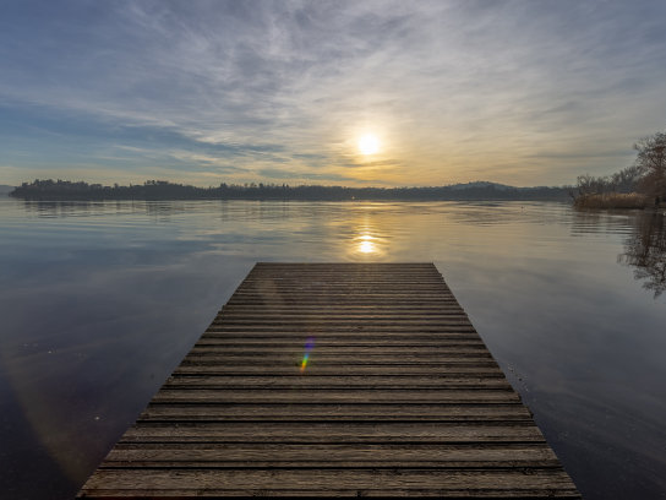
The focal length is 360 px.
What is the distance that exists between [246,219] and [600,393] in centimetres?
4738

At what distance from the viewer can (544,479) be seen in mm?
4073

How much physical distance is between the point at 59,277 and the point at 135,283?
4066 millimetres

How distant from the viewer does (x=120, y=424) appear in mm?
6349

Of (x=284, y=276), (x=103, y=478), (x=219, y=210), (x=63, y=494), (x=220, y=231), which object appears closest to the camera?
(x=103, y=478)

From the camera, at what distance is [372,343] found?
25.1 ft

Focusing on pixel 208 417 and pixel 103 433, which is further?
pixel 103 433

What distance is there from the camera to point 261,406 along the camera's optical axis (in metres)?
5.42

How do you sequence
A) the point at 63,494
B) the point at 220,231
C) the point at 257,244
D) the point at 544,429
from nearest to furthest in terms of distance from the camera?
the point at 63,494 → the point at 544,429 → the point at 257,244 → the point at 220,231

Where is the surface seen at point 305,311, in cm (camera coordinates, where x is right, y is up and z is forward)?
(-75, -167, 970)

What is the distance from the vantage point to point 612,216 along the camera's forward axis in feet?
177

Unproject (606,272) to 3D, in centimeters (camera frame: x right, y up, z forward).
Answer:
(1375, -115, 1804)

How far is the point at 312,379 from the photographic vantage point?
6.21 m

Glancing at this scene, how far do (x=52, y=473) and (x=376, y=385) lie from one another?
4967 mm

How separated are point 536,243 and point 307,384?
2762cm

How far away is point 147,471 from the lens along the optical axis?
13.9 ft

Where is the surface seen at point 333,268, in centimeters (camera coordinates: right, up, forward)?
(2, -78, 1455)

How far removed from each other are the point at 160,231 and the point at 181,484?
35378 millimetres

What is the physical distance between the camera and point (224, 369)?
256 inches

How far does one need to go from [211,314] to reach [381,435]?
9121mm

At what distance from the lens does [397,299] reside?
35.2 ft

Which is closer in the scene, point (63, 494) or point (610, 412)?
point (63, 494)
